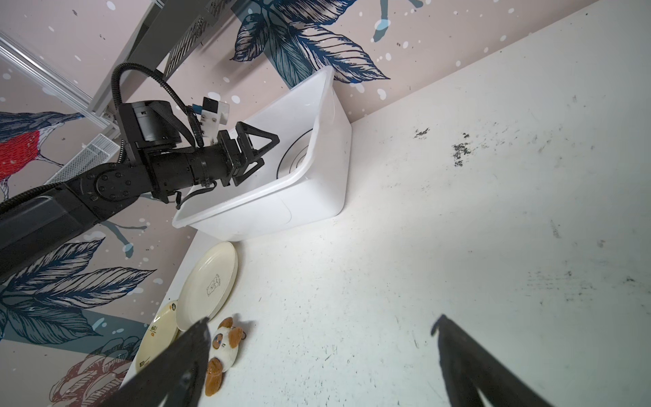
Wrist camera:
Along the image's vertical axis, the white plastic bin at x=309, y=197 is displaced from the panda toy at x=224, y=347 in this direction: up.
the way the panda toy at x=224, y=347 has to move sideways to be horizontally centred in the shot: right.
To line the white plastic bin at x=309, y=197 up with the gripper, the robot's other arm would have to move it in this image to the right.
